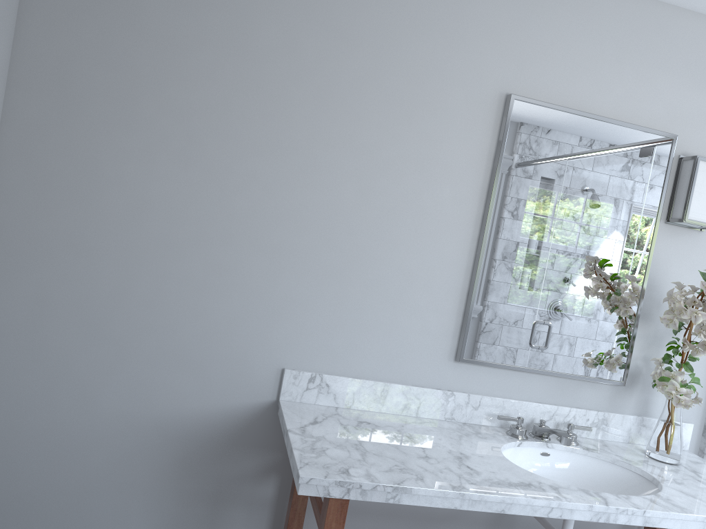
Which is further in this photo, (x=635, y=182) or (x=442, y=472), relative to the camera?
(x=635, y=182)

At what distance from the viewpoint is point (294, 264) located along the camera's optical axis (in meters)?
2.09

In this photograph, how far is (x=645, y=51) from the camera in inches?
90.0

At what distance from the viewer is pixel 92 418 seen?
2002 mm

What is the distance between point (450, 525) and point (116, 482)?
121 centimetres

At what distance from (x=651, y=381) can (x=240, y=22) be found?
2032mm

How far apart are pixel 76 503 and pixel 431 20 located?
2020 mm

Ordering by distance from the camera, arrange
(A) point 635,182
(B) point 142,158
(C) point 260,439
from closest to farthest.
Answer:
(B) point 142,158
(C) point 260,439
(A) point 635,182

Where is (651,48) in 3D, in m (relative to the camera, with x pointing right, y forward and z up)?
(1.12, 2.29, 0.81)

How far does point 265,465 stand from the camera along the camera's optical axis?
2130 mm

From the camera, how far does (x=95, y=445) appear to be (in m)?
2.01

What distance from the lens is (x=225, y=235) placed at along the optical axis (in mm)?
2038

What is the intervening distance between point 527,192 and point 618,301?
56 centimetres

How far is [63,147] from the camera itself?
192cm

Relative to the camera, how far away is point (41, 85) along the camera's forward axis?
6.20ft

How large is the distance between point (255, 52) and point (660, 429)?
6.41ft

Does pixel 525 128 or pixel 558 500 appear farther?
pixel 525 128

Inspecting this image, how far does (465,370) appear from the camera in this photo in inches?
88.5

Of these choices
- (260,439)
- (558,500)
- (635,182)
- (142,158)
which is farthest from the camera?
(635,182)

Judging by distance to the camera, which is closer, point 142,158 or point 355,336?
point 142,158

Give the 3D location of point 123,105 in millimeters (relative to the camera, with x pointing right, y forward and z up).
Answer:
(-730, 1942, 505)

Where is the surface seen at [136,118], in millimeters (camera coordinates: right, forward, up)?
(-692, 1952, 468)

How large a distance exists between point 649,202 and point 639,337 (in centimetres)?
52
